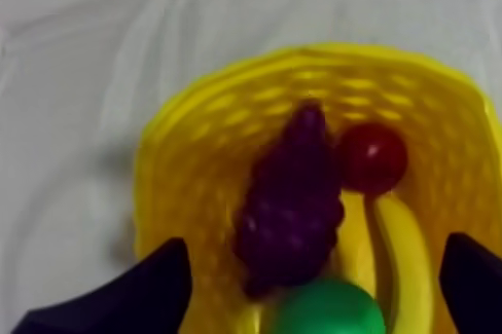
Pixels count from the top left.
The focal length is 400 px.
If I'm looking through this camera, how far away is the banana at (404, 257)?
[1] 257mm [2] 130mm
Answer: [1] 257mm
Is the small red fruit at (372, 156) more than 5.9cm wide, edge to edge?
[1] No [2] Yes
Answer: [1] No
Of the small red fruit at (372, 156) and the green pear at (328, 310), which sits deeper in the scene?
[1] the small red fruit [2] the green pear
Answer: [1] the small red fruit
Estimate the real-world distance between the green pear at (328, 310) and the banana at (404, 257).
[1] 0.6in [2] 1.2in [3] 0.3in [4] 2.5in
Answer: [4] 2.5in
